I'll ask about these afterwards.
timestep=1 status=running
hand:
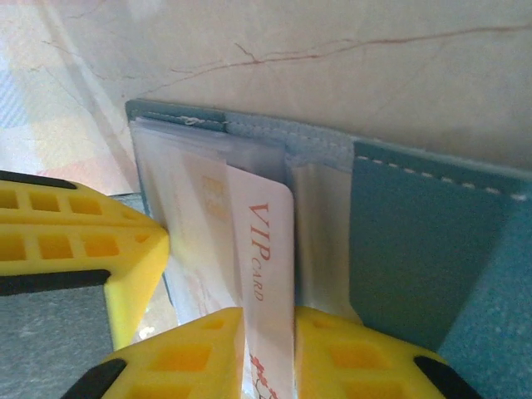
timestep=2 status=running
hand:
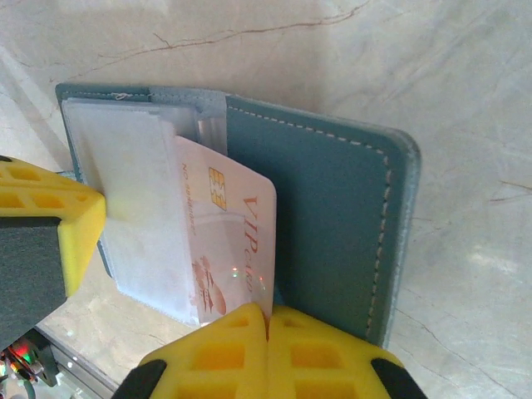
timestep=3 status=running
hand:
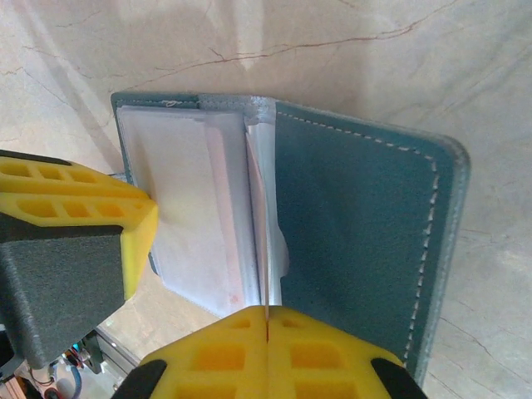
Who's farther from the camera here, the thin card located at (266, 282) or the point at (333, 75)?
The thin card located at (266, 282).
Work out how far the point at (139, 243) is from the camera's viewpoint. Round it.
Roughly 5 in.
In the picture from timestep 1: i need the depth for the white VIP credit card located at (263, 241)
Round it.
Roughly 3 in.
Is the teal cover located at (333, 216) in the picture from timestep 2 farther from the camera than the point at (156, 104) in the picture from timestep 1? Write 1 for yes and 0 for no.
0
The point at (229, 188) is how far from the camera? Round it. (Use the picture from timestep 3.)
Roughly 5 in.
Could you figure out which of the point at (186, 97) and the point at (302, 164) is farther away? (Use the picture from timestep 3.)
The point at (186, 97).
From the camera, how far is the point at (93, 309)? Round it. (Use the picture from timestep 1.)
Roughly 3 in.
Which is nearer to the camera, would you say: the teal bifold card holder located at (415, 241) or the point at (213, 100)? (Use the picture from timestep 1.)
The teal bifold card holder located at (415, 241).
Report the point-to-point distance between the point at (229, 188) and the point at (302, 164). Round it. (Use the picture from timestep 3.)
Roughly 1 in.
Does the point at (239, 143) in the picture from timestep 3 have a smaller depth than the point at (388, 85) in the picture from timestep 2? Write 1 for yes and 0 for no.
0
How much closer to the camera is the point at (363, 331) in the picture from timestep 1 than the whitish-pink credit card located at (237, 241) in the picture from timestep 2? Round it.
1 in.
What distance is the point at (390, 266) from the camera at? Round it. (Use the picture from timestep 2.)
Roughly 3 in.
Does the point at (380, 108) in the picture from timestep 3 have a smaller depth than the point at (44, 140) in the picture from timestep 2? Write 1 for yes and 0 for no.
1
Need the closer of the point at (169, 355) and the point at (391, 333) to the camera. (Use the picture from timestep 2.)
The point at (169, 355).
